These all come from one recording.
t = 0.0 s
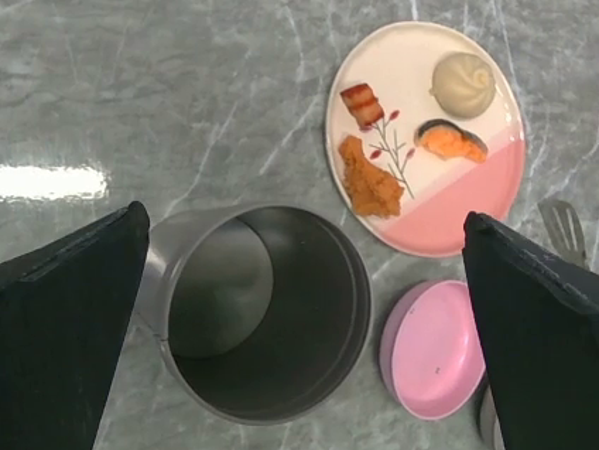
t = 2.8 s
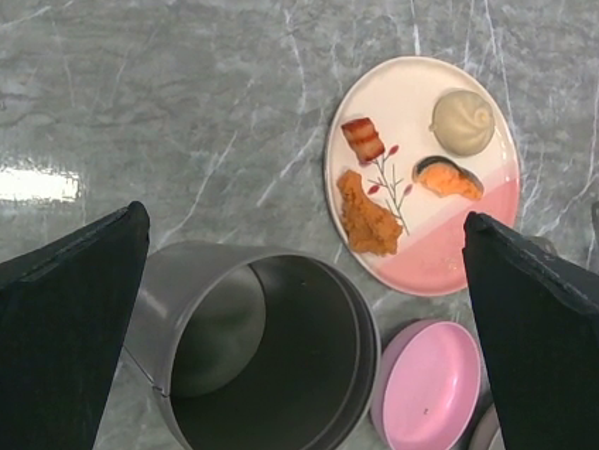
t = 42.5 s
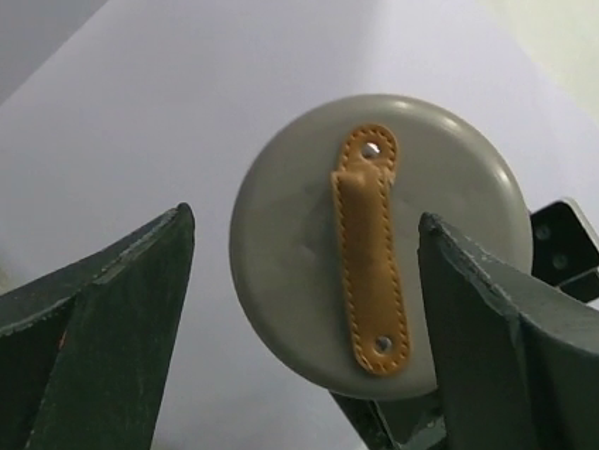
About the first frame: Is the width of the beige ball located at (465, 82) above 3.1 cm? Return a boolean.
true
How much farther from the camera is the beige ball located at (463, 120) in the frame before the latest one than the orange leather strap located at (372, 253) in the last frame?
30.7 cm
